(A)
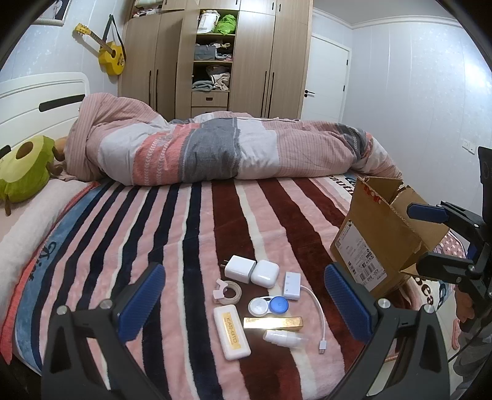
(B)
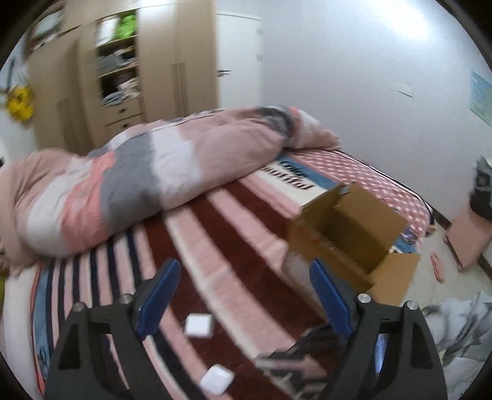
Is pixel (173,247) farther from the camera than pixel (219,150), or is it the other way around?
Pixel (219,150) sits farther back.
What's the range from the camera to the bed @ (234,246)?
It's 431 mm away.
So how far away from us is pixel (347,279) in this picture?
Pixel (347,279) sits about 210 mm away.
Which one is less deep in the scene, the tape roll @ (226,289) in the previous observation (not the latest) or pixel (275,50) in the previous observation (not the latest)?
Pretty sure it's the tape roll @ (226,289) in the previous observation (not the latest).
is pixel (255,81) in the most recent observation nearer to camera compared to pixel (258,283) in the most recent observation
No
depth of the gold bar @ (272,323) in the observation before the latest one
Maybe 232 mm.
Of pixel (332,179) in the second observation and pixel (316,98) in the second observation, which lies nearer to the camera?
I'd say pixel (332,179) in the second observation.
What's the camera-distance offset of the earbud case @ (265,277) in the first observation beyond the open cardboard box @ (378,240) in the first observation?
About 69 mm further away.
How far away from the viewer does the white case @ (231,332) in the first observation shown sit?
217 mm.
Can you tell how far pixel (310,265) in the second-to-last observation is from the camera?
About 341 mm from the camera.
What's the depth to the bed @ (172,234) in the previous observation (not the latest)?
Depth: 384 mm.
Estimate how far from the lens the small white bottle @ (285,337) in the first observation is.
It's about 208 mm away.
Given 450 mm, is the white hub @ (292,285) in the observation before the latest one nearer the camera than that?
Yes
